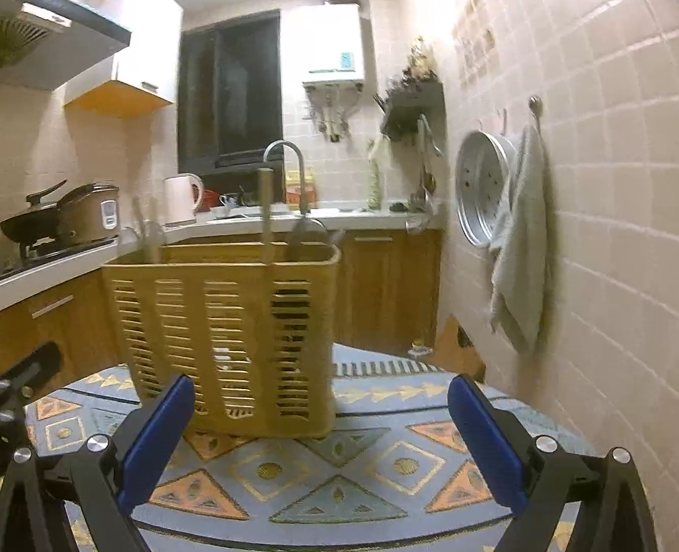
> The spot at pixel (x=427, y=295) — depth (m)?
1.233 metres
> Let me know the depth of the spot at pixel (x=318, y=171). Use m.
1.677 metres
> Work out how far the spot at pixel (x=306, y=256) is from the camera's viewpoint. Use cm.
24.6 centimetres
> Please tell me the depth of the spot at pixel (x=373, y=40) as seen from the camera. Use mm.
1350 millimetres
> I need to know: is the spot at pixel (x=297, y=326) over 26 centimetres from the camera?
no
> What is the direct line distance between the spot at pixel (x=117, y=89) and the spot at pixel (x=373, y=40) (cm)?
131.1 centimetres
